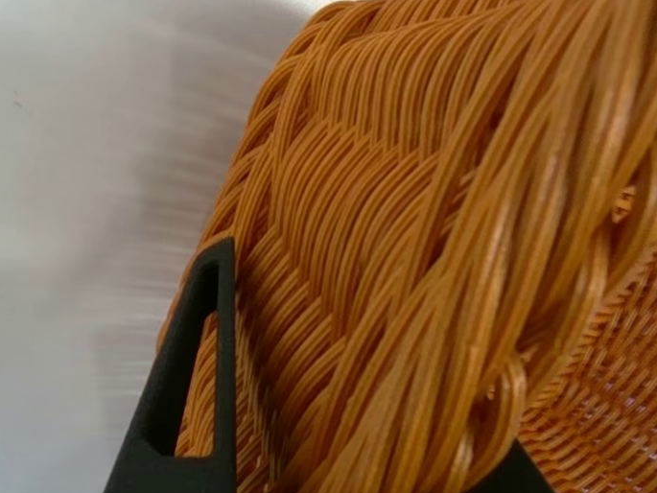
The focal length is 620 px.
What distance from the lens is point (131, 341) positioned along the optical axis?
0.17 m

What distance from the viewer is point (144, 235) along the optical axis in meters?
0.17

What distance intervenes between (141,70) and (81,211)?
3.8cm

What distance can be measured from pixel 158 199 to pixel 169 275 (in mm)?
24

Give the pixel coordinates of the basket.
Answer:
[444, 177]

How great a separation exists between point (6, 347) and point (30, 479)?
0.149 ft

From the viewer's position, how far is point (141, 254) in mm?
168

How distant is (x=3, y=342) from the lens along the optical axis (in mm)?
148

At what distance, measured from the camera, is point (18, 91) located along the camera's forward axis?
0.13m

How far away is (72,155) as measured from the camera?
145 millimetres

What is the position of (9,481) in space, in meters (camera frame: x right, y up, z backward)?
(-0.091, -0.067, -0.162)

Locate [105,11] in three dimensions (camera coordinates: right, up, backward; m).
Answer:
(-0.051, 0.054, -0.140)

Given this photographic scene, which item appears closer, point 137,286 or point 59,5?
point 59,5

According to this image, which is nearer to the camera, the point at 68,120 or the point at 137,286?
the point at 68,120

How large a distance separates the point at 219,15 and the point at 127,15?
25 millimetres

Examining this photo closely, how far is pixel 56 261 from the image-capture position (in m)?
0.15

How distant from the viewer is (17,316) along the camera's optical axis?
0.15 meters
